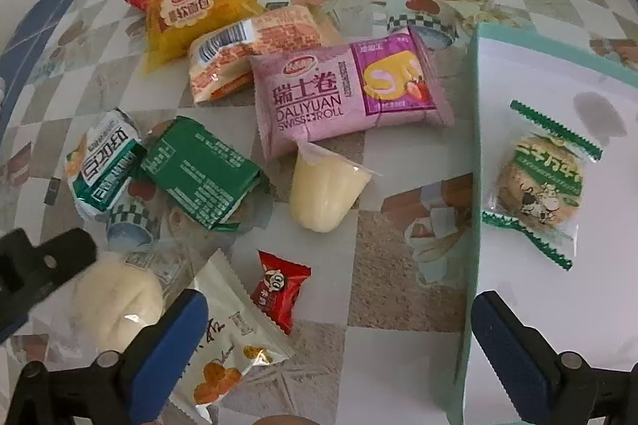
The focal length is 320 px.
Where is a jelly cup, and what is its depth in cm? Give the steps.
Position in the image: (325, 191)
Edges: (302, 226), (338, 154)
Span in the image = sqrt((338 - 302)^2 + (226 - 154)^2) = 80 px
True span ≈ 3.8 cm
Depth = focal length * true span / span in the image = 320 * 3.8 / 80 = 15.2 cm
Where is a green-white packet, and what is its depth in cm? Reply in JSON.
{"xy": [104, 165], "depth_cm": 16.4}
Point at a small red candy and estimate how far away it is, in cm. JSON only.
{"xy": [278, 290], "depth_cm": 14.7}
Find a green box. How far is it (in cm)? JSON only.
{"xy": [201, 171], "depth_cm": 15.7}
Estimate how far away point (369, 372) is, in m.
0.146
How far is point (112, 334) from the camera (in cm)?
11.6
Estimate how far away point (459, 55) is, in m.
0.194
